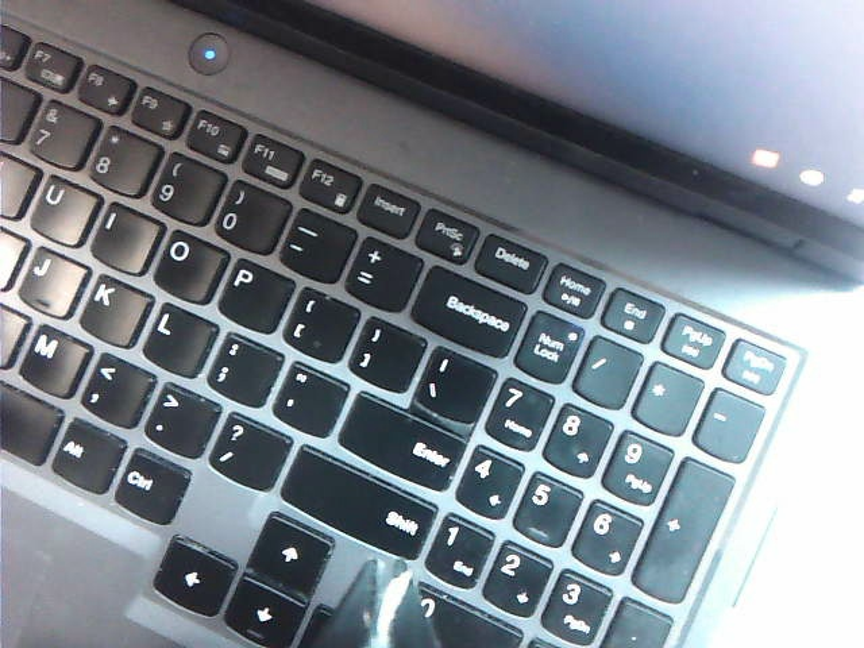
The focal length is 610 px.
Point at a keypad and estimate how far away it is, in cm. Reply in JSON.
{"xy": [405, 378], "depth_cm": 15.9}
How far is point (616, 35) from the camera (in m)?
0.11
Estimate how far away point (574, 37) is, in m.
0.12
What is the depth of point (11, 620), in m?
0.16
